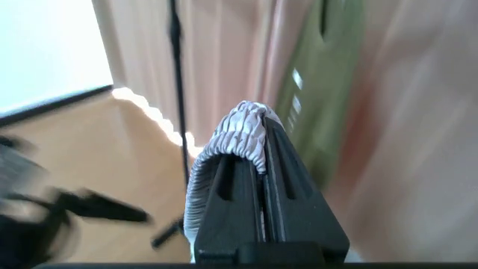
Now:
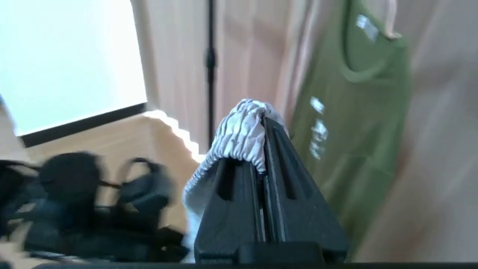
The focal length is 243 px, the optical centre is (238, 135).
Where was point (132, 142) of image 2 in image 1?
[101, 127]
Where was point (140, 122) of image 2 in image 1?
[108, 105]
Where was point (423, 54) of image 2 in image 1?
[401, 21]
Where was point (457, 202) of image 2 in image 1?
[429, 169]
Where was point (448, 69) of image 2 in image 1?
[425, 36]
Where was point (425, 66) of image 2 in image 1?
[403, 33]
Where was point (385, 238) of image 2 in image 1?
[362, 208]
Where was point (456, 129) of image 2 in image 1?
[431, 98]
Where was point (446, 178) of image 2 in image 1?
[419, 147]
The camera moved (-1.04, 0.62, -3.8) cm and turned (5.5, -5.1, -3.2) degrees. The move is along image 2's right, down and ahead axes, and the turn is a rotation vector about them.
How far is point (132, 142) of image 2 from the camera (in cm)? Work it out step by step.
Same point in image 1: (101, 127)
Lens distortion: small
Corrected for the turn = (101, 127) rotated by (-5.5, 5.1, 3.2) degrees = (128, 143)
Disparity in x = 128 - 132 = -4 px, too small to triangulate
Depth ≈ 154.7 cm
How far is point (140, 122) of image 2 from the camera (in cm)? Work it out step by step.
Same point in image 1: (108, 105)
Lens distortion: small
Corrected for the turn = (108, 105) rotated by (-5.5, 5.1, 3.2) degrees = (137, 123)
Disparity in x = 137 - 140 = -3 px, too small to triangulate
Depth ≈ 172.0 cm
